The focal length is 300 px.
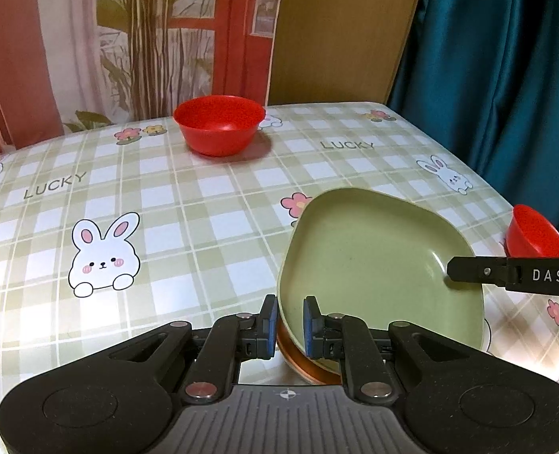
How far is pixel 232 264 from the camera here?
0.820 ft

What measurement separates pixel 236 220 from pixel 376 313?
6.47 inches

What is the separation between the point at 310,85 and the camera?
0.545 m

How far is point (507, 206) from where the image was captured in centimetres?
40.4

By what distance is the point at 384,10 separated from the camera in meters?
0.455

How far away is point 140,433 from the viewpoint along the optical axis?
4.2cm

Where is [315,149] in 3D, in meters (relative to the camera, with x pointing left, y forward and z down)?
(-0.051, 0.413, -0.110)

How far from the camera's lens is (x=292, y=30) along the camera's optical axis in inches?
17.50

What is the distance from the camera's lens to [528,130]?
375 mm

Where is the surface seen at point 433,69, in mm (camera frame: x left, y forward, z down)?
(-325, 511, -339)

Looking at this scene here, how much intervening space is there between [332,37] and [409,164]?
28.6cm

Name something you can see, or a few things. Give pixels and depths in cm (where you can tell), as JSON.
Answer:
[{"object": "pale green plate", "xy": [374, 265]}, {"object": "orange plate", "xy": [308, 366]}, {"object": "green checked cloth", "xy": [182, 217], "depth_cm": 28.3}, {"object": "wooden panel", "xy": [334, 30], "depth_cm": 46.6}, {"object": "teal curtain", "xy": [513, 82], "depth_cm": 38.2}]

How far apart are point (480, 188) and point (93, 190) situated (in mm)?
573

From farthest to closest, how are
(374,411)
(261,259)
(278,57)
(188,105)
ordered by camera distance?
(278,57), (188,105), (261,259), (374,411)

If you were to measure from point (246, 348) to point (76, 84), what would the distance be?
1.631ft

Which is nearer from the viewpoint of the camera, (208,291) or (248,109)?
(208,291)

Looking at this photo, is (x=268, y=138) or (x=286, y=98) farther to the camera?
(x=286, y=98)

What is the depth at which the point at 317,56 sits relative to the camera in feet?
1.642
